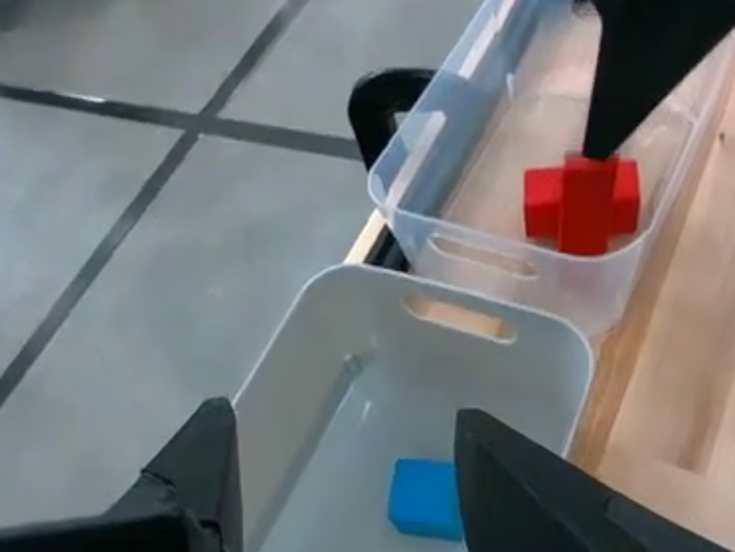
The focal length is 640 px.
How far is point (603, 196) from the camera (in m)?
0.32
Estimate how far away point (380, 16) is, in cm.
207.6
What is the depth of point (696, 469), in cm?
28.9
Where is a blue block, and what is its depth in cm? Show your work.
Position in the image: (425, 489)
Edge pixels: (424, 535), (432, 462)
Span in pixels = sqrt((432 - 424)^2 + (535 - 462)^2) = 73 px
Physical span: about 3.3 cm
Distance = focal length * physical span / span in pixels = 640 * 3.3 / 73 = 28.9 cm
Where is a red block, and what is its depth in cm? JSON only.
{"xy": [544, 179], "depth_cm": 36.2}
